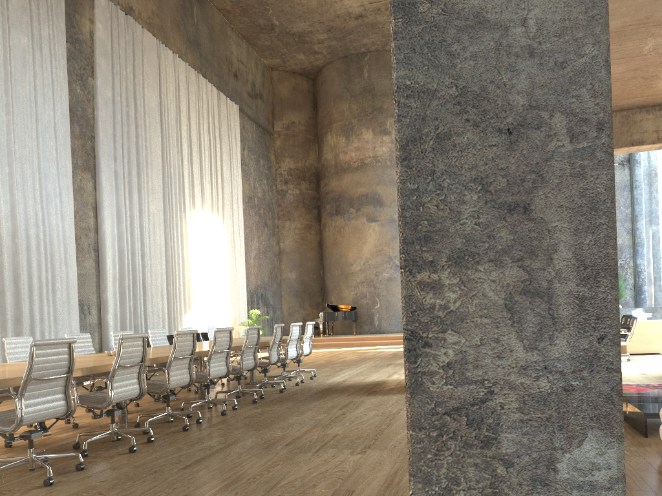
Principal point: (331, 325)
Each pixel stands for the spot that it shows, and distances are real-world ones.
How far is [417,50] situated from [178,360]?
5.05m

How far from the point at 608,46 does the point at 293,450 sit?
4.00 meters

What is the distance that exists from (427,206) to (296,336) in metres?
8.23

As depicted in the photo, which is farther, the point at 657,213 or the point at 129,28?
the point at 657,213

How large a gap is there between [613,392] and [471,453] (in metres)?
0.32

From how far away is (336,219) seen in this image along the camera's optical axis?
2349 centimetres

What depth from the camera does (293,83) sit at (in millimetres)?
24187

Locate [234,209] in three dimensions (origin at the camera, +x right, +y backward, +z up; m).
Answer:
(-3.28, -19.43, 3.94)

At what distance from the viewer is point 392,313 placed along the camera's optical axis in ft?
74.3

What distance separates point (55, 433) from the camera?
19.6 feet

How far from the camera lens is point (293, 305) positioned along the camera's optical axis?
24135 millimetres

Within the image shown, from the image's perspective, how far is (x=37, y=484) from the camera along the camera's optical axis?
4021 mm

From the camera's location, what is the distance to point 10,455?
497cm

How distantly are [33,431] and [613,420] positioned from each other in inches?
162

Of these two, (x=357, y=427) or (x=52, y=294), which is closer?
(x=357, y=427)

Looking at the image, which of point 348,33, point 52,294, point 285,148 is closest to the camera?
point 52,294

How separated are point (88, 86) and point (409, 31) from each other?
13481 millimetres

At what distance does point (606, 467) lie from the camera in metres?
1.17

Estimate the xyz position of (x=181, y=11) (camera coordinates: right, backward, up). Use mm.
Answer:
(-4406, -16726, 9237)

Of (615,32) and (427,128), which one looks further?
(615,32)

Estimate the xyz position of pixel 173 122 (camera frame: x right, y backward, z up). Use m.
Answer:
(-4.36, -15.74, 5.61)

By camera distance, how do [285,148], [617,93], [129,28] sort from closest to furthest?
[617,93] → [129,28] → [285,148]

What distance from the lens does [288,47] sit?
71.9ft
